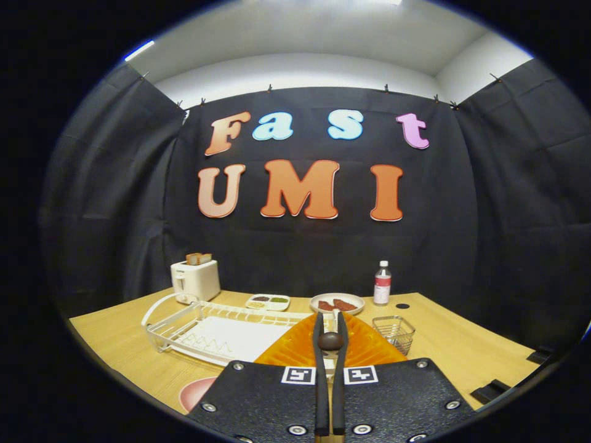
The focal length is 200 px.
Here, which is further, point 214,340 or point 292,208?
point 292,208

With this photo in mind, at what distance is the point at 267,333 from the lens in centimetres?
43.9

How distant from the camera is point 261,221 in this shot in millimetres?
929

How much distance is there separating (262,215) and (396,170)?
697 millimetres

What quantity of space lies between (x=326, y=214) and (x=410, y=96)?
107.7cm

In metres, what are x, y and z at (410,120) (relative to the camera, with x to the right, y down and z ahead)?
(0.631, -0.694, 0.890)

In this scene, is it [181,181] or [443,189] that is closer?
[443,189]

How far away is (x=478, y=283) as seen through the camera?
0.658 metres

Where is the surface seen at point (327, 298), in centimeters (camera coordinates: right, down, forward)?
(11.6, 34.5, 72.6)

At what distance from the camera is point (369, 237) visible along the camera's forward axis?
2.820ft

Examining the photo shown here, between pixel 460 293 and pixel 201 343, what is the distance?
1.136m

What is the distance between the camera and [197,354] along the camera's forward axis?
240mm

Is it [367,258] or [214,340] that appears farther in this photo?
[367,258]

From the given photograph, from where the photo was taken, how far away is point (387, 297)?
63.6cm

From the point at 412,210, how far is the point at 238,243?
84.9cm

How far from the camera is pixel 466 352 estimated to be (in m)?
0.212

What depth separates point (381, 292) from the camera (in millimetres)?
637

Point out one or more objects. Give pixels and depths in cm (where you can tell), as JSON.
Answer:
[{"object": "dark spoon", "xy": [330, 341]}, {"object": "sauce tray", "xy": [268, 302], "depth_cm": 67.9}, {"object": "dish rack", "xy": [218, 333], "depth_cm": 41.3}, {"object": "table", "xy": [470, 357]}, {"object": "toaster", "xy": [195, 280], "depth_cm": 58.9}, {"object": "basket", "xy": [396, 333]}]
